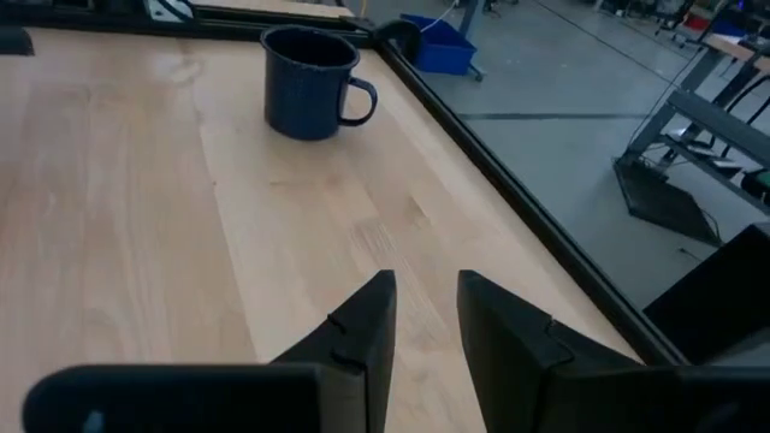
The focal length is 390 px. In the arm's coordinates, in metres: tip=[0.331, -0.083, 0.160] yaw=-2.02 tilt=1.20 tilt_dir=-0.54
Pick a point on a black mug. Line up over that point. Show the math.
Black mug: at (295, 88)
Where the gripper would land: below the image
Offset right in the image ≈ -0.080 m
Offset up in the image ≈ 0.300 m
Image right, in the arm's axes = (cos(yaw), sin(yaw)) = (cos(-2.02), sin(-2.02)) = (-0.434, -0.901)
Image up, in the arm's axes = (-sin(yaw), cos(yaw)) = (0.901, -0.434)
Move = offset right × image right + offset up × image up = -0.080 × (-0.434, -0.901) + 0.300 × (0.901, -0.434) = (0.305, -0.058) m
Goal = tip + move = (0.331, -0.083) + (0.305, -0.058) = (0.636, -0.141) m
Distance to move = √(0.305² + (-0.058)²) = 0.310 m
Already lined up (within 0.02 m)? 0.310 ≥ 0.02, so no
